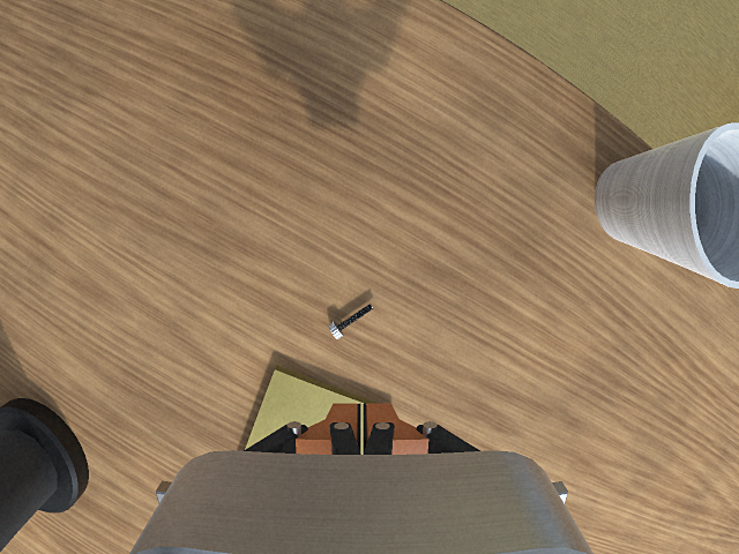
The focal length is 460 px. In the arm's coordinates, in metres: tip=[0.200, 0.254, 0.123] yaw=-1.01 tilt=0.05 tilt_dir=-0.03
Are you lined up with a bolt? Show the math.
Bolt: pixel (350, 320)
Where the gripper would land: (357, 347)
Offset right in the picture ≈ -0.004 m
Offset up in the picture ≈ 0.017 m
Picture right, in the arm's axes = (cos(yaw), sin(yaw)) = (cos(-1.01), sin(-1.01)) = (0.532, -0.847)
Picture up, in the arm's axes = (-sin(yaw), cos(yaw)) = (0.847, 0.532)
Move = offset right × picture right + offset up × picture up = -0.004 × (0.532, -0.847) + 0.017 × (0.847, 0.532) = (0.012, 0.012) m
Target = tip + move = (0.200, 0.254) + (0.012, 0.012) = (0.212, 0.266) m
Length of the move = √(0.012² + 0.012²) = 0.017 m
Lined up (within 0.02 m)? 0.017 < 0.02, so yes
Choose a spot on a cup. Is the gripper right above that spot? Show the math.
Cup: pixel (725, 203)
Where the gripper would land: (357, 347)
Offset right in the picture ≈ 0.196 m
Offset up in the picture ≈ 0.088 m
Picture right, in the arm's axes = (cos(yaw), sin(yaw)) = (cos(-1.01), sin(-1.01)) = (0.532, -0.847)
Picture up, in the arm's axes = (-sin(yaw), cos(yaw)) = (0.847, 0.532)
Move = offset right × picture right + offset up × picture up = 0.196 × (0.532, -0.847) + 0.088 × (0.847, 0.532) = (0.179, -0.119) m
Target = tip + move = (0.200, 0.254) + (0.179, -0.119) = (0.379, 0.135) m
Length of the move = √(0.179² + (-0.119)²) = 0.215 m
Lined up (within 0.02 m)? 0.215 ≥ 0.02, so no
